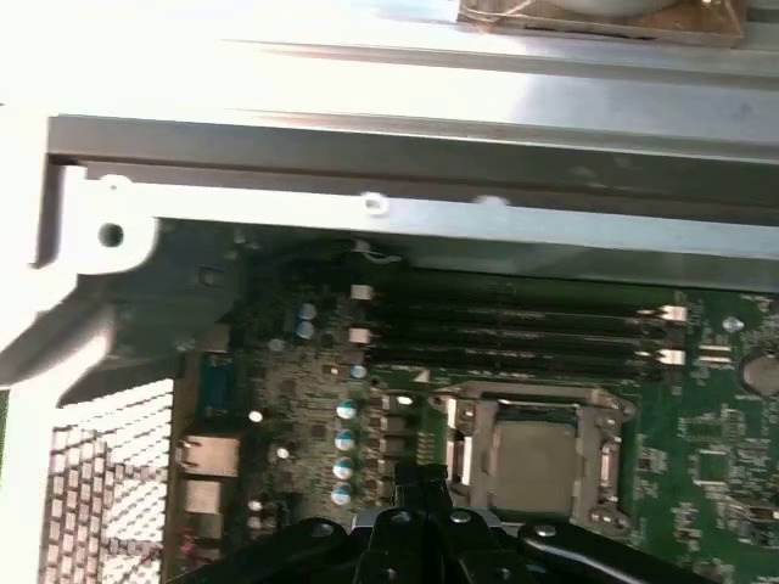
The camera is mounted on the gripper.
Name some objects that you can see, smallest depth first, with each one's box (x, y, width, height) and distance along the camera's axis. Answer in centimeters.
blue silver capacitor: [331, 483, 21, 23], 22.9 cm
blue silver capacitor: [335, 429, 20, 22], 22.9 cm
blue silver capacitor: [332, 457, 22, 24], 23.0 cm
blue silver capacitor: [336, 399, 22, 21], 23.1 cm
blue silver capacitor: [296, 320, 19, 21], 23.2 cm
blue silver capacitor: [297, 303, 21, 17], 23.2 cm
black RAM slot: [371, 338, 289, 25], 23.9 cm
black RAM slot: [365, 348, 297, 33], 23.9 cm
black RAM slot: [371, 325, 291, 33], 23.9 cm
green computer motherboard: [230, 260, 549, 324], 24.0 cm
black RAM slot: [368, 305, 298, 34], 24.0 cm
black RAM slot: [376, 282, 285, 38], 24.1 cm

